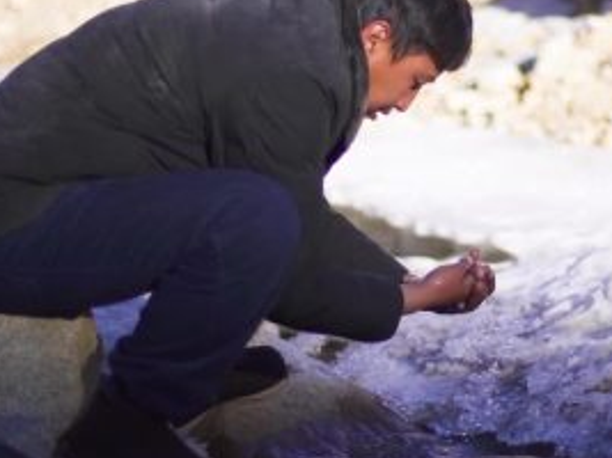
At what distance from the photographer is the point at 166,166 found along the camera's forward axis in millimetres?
2423

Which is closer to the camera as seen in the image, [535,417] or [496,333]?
[535,417]

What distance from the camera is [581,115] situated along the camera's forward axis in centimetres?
643

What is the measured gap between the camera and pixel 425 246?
4.81 meters

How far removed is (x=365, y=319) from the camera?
8.23 feet

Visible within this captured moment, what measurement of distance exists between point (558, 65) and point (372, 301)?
14.7 ft

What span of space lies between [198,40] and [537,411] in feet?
4.50

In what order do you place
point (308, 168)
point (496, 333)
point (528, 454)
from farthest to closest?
point (496, 333)
point (528, 454)
point (308, 168)

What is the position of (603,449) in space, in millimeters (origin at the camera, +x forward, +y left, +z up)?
(2921, -685, -512)

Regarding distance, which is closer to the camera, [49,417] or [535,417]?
[49,417]

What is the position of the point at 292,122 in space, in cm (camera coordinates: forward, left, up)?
(228, 2, 19)

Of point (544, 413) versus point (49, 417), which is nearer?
point (49, 417)

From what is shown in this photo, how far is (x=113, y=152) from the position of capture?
2.39 meters

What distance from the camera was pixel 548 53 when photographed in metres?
6.74

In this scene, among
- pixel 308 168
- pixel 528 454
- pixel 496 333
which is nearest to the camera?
pixel 308 168

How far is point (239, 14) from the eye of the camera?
7.51ft

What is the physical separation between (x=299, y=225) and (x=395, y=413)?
3.13 ft

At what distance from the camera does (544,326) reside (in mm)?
3689

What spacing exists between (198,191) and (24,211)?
0.33 meters

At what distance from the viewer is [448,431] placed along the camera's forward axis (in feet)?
10.1

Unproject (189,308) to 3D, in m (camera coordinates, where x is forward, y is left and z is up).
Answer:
(2.31, 0.20, -0.14)

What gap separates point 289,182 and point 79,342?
62cm

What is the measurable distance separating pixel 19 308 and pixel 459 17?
3.27 ft
